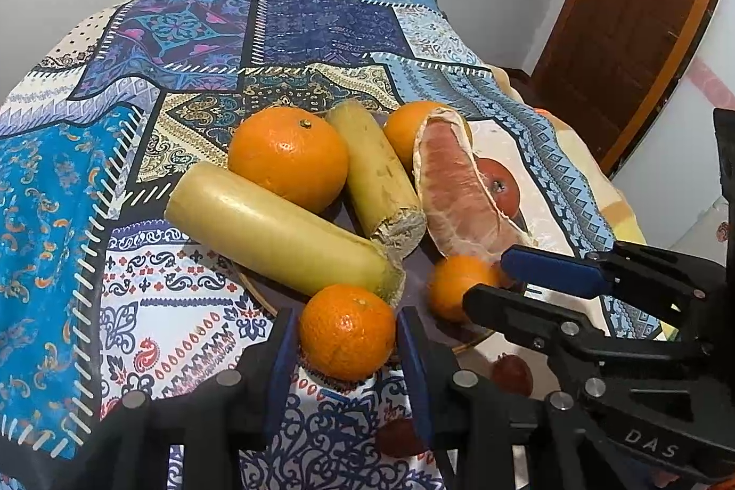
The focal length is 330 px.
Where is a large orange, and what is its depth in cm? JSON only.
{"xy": [286, 150], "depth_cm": 15.5}
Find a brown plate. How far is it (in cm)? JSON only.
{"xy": [271, 294], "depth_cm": 14.5}
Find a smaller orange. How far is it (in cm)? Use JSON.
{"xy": [457, 272], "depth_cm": 15.1}
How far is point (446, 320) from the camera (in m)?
0.16
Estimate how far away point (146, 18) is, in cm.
28.2
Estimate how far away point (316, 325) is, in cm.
11.0
